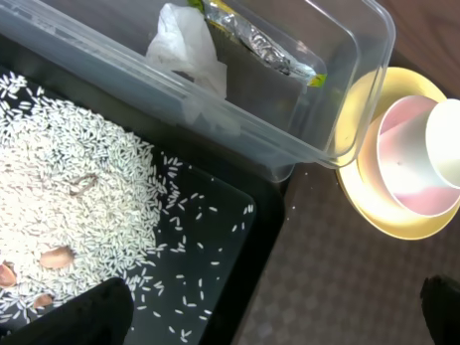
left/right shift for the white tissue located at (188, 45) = Left: 68 millimetres
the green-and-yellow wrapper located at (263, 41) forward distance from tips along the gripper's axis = 213 millimetres
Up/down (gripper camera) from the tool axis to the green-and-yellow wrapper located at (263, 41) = Up
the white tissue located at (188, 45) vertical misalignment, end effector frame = Up: 56 millimetres
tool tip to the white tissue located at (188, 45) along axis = 203 millimetres
